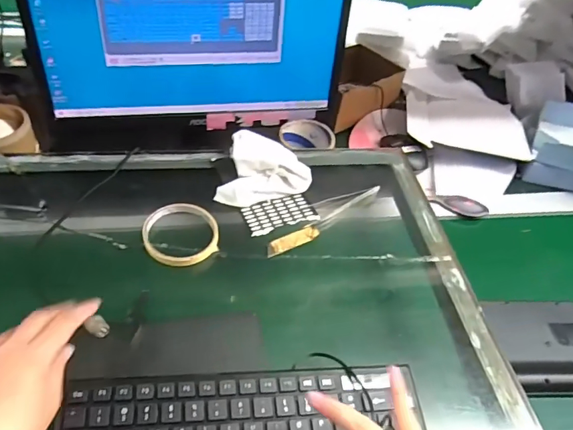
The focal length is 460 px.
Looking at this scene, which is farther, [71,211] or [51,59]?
[51,59]

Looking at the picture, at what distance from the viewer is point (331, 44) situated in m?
0.667

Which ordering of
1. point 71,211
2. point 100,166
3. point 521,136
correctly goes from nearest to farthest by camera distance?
point 71,211
point 100,166
point 521,136

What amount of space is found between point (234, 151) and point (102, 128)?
0.296 meters

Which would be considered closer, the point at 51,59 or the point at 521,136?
the point at 51,59

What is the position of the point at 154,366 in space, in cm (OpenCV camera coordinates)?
(-15.0, 17.2, 50.9)

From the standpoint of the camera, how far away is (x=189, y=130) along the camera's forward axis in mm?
760

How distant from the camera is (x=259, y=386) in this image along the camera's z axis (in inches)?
15.39

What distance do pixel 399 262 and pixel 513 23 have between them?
0.673 metres

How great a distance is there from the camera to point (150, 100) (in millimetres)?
678

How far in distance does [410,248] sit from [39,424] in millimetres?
444

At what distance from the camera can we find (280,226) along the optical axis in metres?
0.546

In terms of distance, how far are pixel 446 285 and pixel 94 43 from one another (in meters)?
0.543

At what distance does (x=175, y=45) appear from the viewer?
613 millimetres

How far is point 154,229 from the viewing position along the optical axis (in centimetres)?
51.6

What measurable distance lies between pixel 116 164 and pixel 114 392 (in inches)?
12.14

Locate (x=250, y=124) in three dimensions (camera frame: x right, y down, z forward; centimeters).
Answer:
(-5.7, -14.1, 70.8)

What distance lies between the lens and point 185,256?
49.9 centimetres

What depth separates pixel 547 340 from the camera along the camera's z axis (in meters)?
0.602

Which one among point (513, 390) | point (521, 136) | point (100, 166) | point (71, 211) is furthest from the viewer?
point (521, 136)

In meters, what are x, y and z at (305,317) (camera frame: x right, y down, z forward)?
(0.023, 0.130, 0.588)

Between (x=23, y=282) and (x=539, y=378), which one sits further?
(x=539, y=378)

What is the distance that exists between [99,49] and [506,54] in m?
0.818
